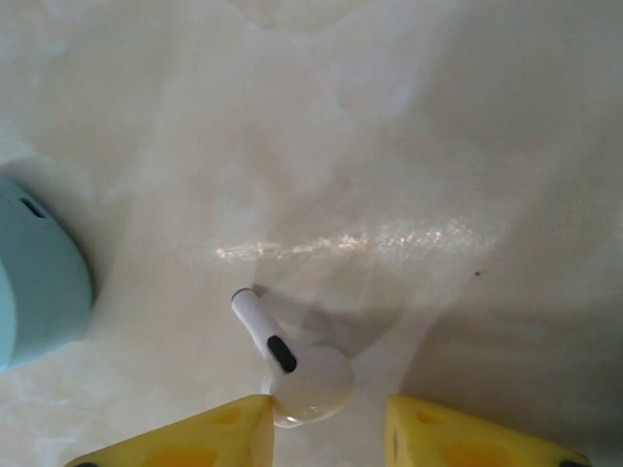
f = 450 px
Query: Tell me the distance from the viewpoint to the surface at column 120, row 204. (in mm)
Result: 117mm
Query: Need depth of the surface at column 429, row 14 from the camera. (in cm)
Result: 8.0cm
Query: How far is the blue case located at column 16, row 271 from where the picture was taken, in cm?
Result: 10.4cm
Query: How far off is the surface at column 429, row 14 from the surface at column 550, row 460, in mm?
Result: 76mm
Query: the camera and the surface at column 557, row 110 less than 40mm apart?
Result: no
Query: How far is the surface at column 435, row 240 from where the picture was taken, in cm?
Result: 8.4cm
